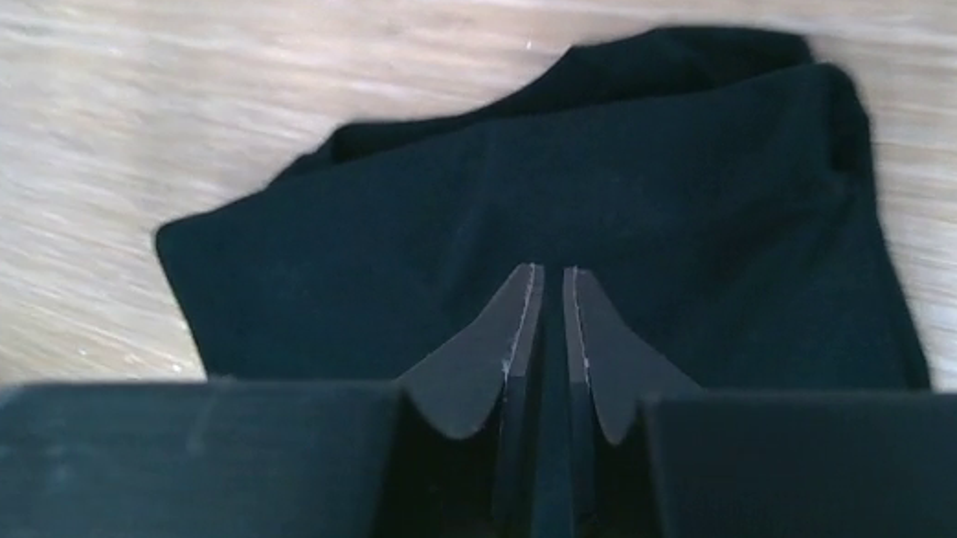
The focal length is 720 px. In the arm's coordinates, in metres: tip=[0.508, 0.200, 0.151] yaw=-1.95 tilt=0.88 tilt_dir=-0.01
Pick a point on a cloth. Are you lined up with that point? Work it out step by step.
Cloth: at (689, 164)
Spot straight below the gripper: (687, 225)
Error right in the image ~ 0.001 m
Error up in the image ~ 0.022 m
Image right, in the arm's axes = (cos(yaw), sin(yaw)) = (cos(-1.95), sin(-1.95)) = (-0.370, -0.929)
Image up, in the arm's axes = (-sin(yaw), cos(yaw)) = (0.929, -0.370)
Move = error right * image right + error up * image up = 0.001 * (-0.370, -0.929) + 0.022 * (0.929, -0.370) = (0.020, -0.009) m
New position = tip + move = (0.508, 0.200) + (0.020, -0.009) = (0.528, 0.191) m
Distance to move = sqrt(0.020**2 + (-0.009)**2) = 0.022 m
Lined up (within 0.02 m)? 0.022 >= 0.02, so no
